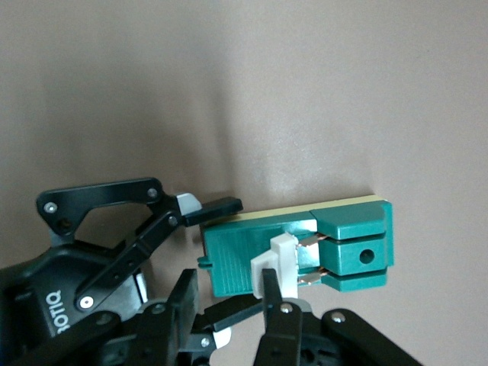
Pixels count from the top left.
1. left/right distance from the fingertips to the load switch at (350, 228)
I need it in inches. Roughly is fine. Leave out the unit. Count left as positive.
-3
